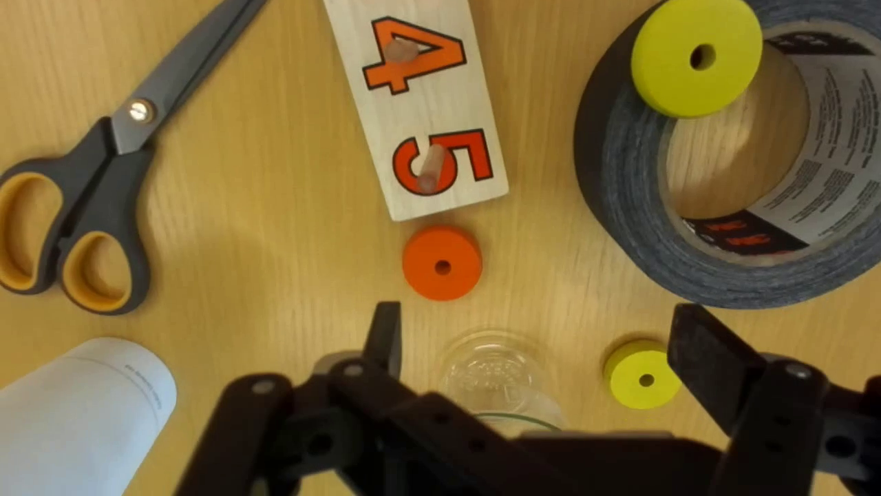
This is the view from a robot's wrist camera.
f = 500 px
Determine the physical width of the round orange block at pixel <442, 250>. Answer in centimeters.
approx. 3.6 cm

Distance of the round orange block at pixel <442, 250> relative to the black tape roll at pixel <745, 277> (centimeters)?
approx. 11.9 cm

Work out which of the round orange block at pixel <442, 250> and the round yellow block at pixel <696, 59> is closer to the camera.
the round yellow block

